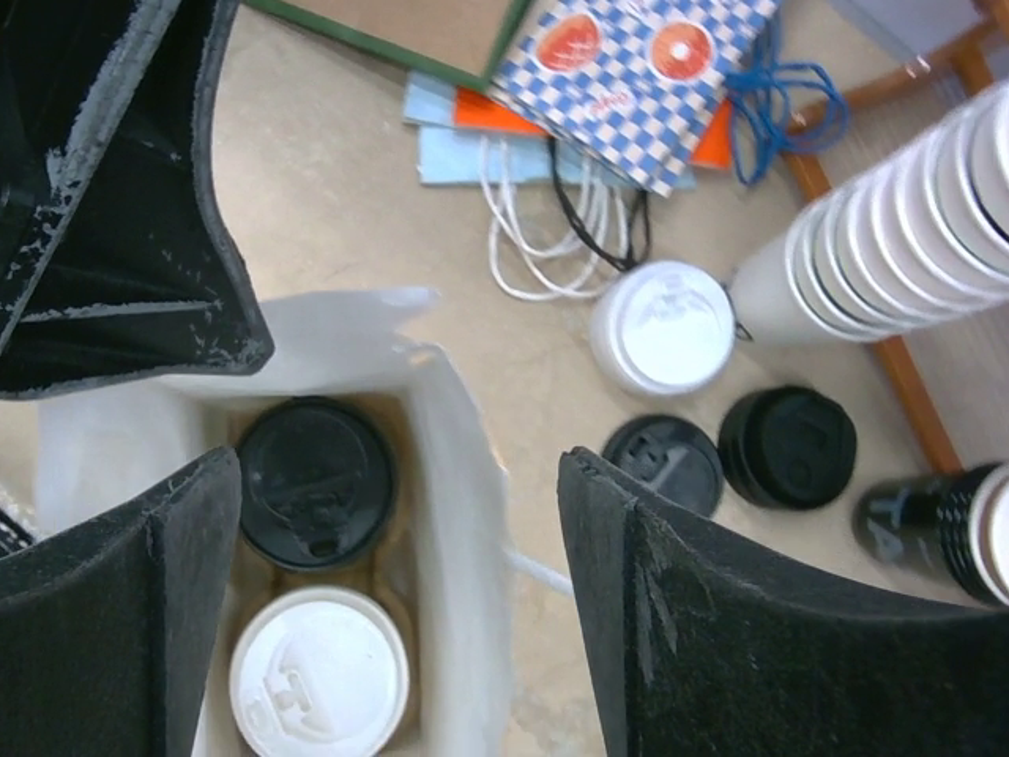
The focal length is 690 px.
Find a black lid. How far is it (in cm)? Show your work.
Position in the image: (656, 448)
Endpoints: (625, 424), (720, 488)
Span in pixels = sqrt((720 - 625)^2 + (488 - 424)^2) = 115 px
Real span: about 8.1 cm
Depth = focal length * real span / span in pixels = 690 * 8.1 / 115 = 48.6 cm
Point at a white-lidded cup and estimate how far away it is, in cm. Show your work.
Position in the image: (317, 678)
Endpoints: (229, 671), (409, 671)
Span in pixels = 409 - 229 = 180 px
Real span: about 8.7 cm
Depth = focal length * real span / span in pixels = 690 * 8.7 / 180 = 33.3 cm
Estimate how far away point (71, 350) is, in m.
0.149
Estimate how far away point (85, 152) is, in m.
0.106
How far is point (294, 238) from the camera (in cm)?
48.8
